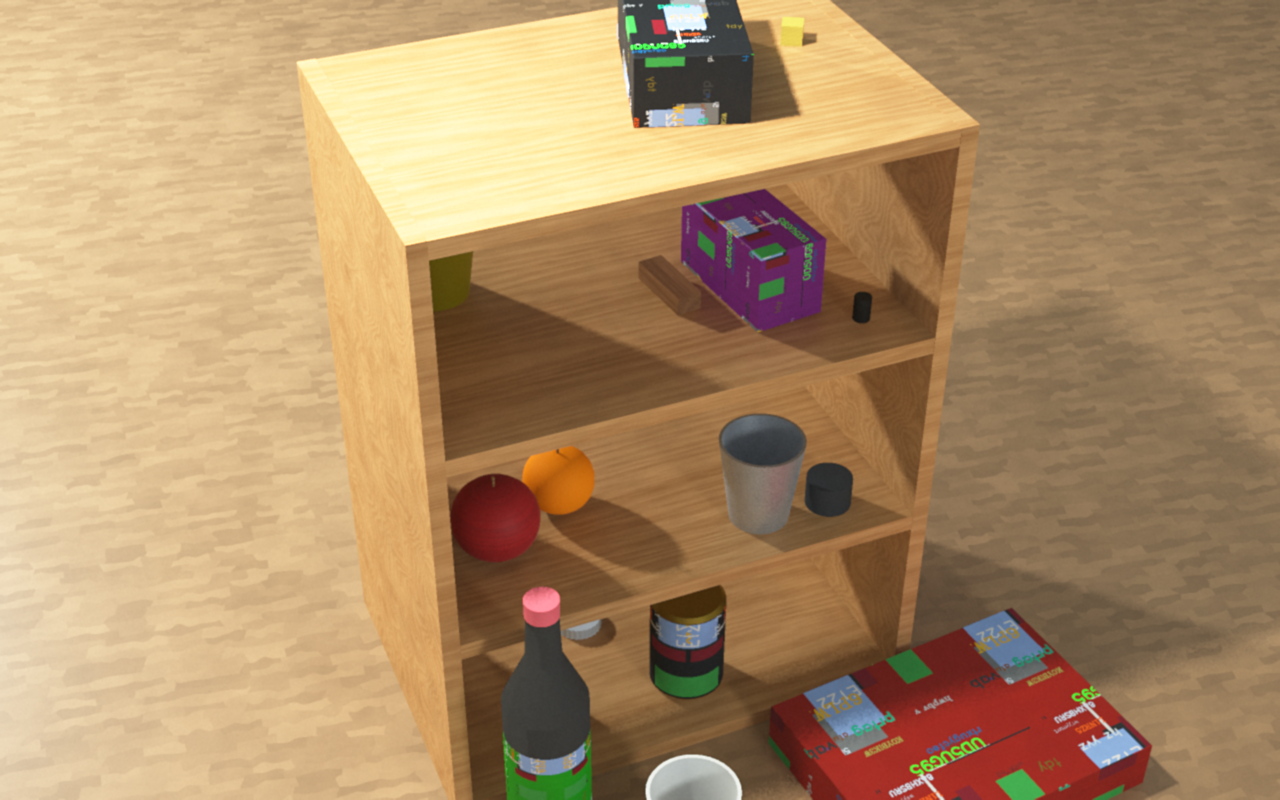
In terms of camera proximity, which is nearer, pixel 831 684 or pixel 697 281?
pixel 697 281

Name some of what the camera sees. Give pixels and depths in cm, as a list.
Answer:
- box (961,725): 165.0 cm
- cap (828,489): 162.1 cm

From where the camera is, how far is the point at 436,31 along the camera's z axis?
298.4cm

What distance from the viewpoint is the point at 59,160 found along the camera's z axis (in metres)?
2.621

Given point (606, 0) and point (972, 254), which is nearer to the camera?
point (972, 254)

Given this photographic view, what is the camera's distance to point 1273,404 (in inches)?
84.42

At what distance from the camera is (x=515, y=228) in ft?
4.198

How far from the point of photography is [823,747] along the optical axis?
5.340ft

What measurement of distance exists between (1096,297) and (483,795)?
45.25 inches

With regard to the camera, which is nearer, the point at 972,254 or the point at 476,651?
the point at 476,651

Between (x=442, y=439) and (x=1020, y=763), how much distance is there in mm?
640

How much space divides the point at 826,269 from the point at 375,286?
438mm

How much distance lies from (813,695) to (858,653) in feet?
0.377

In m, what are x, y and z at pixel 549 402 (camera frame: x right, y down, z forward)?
(-0.075, 0.002, 1.440)

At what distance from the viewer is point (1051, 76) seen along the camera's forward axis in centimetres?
285.5

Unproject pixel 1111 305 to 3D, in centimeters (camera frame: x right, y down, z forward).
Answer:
(62.5, -12.5, 231.8)

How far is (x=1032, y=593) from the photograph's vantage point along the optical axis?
1.873 metres

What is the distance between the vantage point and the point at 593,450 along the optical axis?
5.627 feet
